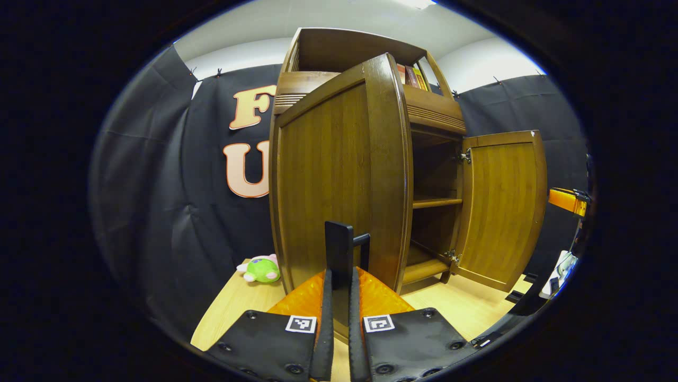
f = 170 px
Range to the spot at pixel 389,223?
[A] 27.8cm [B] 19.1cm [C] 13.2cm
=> [C]
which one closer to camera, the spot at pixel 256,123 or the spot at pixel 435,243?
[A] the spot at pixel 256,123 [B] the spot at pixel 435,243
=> [B]
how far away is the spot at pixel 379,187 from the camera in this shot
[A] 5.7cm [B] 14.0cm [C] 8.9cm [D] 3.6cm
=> [B]
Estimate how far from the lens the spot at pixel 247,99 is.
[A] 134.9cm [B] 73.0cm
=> [B]
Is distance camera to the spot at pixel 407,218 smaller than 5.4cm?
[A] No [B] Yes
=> [A]
